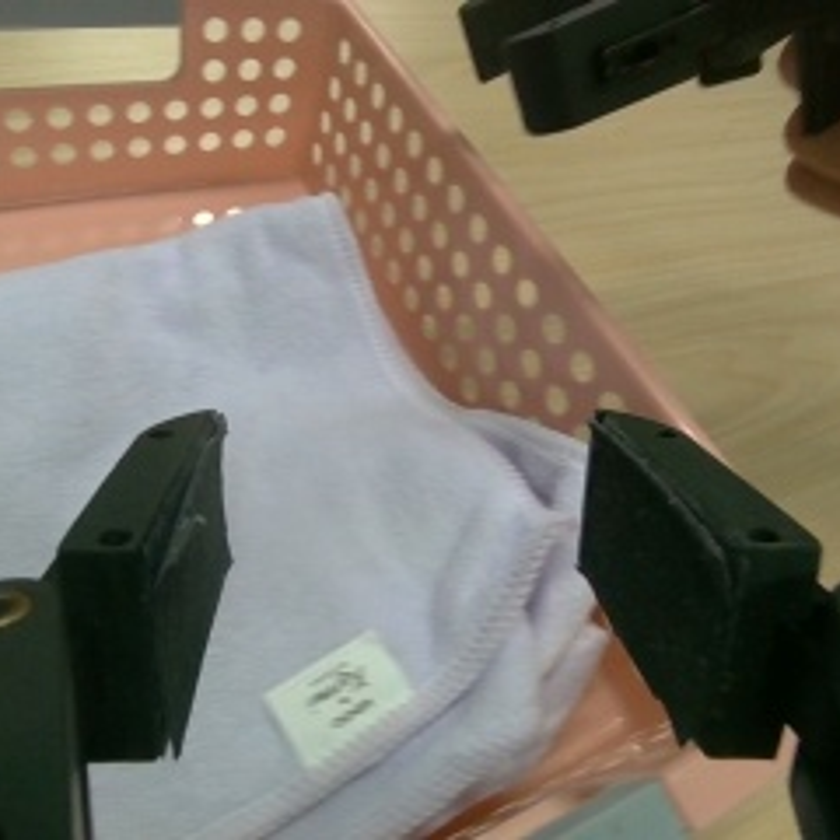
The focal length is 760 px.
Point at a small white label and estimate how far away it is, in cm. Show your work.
Position in the image: (330, 705)
Opposite edges: (287, 733), (394, 661)
Span in pixels = sqrt((394 - 287)^2 + (733 - 661)^2) = 129 px
Physical span ≈ 3.4 cm
Depth = focal length * physical span / span in pixels = 760 * 3.4 / 129 = 20.0 cm
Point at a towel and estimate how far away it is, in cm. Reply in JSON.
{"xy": [407, 603], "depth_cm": 21.3}
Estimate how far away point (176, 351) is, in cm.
23.7
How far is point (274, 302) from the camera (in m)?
0.250
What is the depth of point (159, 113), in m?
0.305
